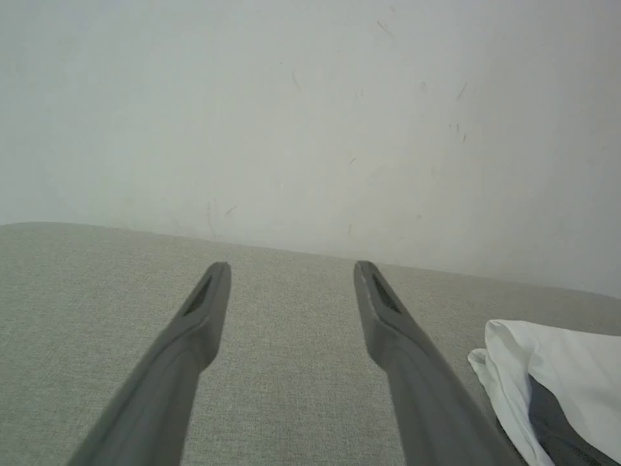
Operator: How far is the surface at (438, 103) to the surface at (26, 330), in millimeters?
Robot: 585 millimetres
Operator: Judging from the image, how far is the surface at (506, 90) from the surface at (319, 428), in millimeters?
Robot: 557 millimetres
Operator: How far off is the surface at (374, 255) from whoever took this picture, in millimeters?
Robot: 636 millimetres
Operator: For the surface at (26, 330) and the surface at (506, 90), whose distance to the camera is larger?
Robot: The surface at (506, 90)
Operator: Is the surface at (319, 428) more distant from the camera than 380 millimetres?
Robot: No
Operator: quick check: the surface at (505, 375) or the surface at (438, 103) closer to cam?
Robot: The surface at (505, 375)
